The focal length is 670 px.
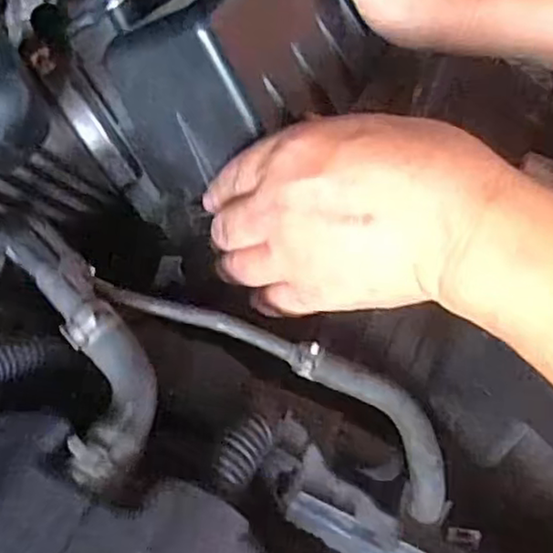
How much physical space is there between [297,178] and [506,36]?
0.177 meters

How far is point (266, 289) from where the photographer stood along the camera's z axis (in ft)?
1.039

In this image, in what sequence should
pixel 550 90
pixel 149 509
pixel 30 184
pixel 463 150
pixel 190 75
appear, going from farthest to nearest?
pixel 550 90 > pixel 30 184 > pixel 190 75 > pixel 463 150 > pixel 149 509

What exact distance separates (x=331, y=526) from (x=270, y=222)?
0.129 metres

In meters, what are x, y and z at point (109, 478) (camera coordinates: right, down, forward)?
(-0.059, 0.072, 0.236)

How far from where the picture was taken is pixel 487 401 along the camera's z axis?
0.300 metres

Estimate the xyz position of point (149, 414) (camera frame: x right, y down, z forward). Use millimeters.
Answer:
(-49, 53, 257)

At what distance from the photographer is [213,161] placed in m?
0.340

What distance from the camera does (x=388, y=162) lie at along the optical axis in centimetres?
25.9

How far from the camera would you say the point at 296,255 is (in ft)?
0.948

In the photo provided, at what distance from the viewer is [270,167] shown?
0.282 metres

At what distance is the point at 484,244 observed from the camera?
0.797 ft

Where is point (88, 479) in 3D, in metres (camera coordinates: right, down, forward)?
(-0.066, 0.072, 0.235)

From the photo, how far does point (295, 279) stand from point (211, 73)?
0.104m

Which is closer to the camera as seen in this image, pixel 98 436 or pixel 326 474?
pixel 98 436

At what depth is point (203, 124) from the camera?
0.332m

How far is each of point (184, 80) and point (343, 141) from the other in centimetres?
9.7

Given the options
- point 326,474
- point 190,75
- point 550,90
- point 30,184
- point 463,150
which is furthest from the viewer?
point 550,90

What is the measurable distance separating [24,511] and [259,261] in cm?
14.2

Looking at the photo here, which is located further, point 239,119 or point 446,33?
point 446,33

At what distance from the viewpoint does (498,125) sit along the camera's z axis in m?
0.434

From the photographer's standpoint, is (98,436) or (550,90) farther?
(550,90)

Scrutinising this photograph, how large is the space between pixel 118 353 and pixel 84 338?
1.5 cm
